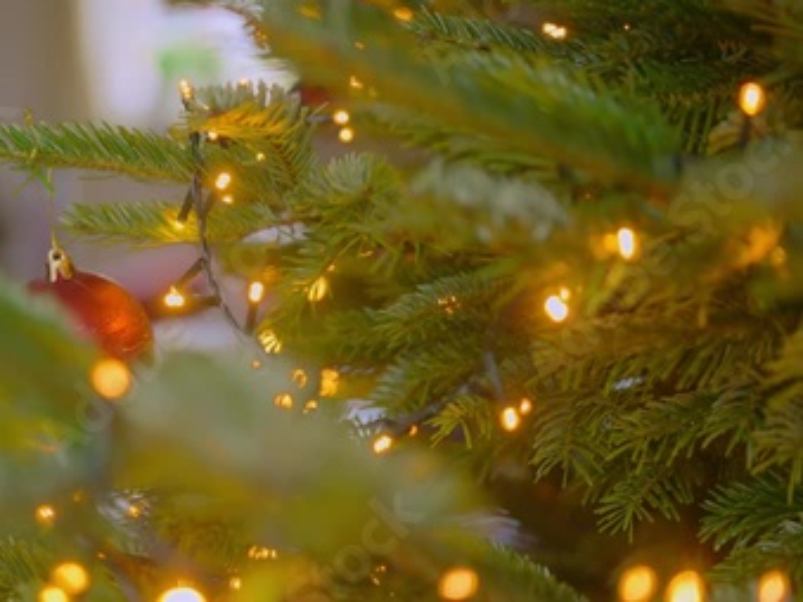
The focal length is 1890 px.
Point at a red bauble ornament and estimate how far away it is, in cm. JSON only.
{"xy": [98, 306], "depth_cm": 85.2}
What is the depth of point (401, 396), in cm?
80.1
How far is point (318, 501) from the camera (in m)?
0.58
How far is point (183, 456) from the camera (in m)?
0.57
